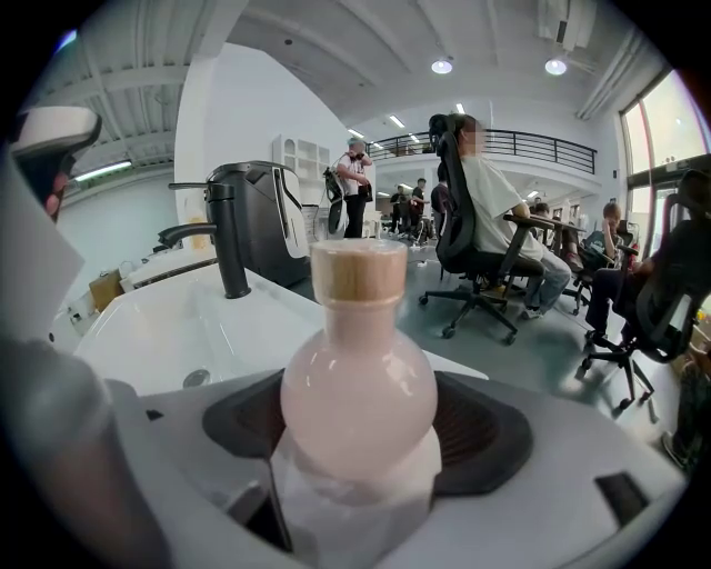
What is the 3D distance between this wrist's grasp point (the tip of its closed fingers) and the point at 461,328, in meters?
1.128

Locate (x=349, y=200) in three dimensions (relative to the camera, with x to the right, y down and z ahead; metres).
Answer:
(-0.122, -1.099, 1.963)

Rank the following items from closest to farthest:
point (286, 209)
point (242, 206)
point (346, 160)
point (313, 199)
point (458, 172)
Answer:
point (458, 172)
point (242, 206)
point (286, 209)
point (346, 160)
point (313, 199)

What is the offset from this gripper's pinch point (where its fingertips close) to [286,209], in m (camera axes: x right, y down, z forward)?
(-0.587, -0.692, 1.121)

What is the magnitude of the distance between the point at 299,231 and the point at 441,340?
1404 mm

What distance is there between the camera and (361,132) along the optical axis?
4.894 meters

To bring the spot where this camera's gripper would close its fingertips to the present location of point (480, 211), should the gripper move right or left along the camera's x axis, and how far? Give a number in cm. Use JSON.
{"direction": "right", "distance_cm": 60.5}

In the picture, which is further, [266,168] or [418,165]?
[418,165]

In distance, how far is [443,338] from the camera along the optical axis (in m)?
0.910

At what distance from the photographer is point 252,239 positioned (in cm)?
106.7

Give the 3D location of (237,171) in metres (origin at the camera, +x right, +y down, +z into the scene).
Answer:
(-0.833, -0.795, 0.857)

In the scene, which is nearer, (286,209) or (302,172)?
(286,209)

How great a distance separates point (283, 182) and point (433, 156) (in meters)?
5.463

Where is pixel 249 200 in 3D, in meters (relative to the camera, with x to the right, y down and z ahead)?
(-0.767, -0.612, 0.972)

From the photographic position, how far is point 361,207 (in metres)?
2.032

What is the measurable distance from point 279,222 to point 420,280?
1.464 metres

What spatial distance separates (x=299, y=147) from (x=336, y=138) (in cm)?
113.7

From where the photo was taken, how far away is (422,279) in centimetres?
177.4

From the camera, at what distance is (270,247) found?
119.6 cm

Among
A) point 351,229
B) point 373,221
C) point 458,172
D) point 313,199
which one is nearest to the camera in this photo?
point 458,172

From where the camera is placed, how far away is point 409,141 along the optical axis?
4.689 metres

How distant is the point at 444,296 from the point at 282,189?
1500 millimetres

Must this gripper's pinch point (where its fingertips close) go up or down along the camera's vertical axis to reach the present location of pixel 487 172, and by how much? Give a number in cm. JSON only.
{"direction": "up", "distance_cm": 60.3}

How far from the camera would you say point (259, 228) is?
3.572ft

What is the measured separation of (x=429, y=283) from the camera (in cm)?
165.1

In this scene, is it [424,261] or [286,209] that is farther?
[424,261]

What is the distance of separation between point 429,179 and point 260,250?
18.942 ft
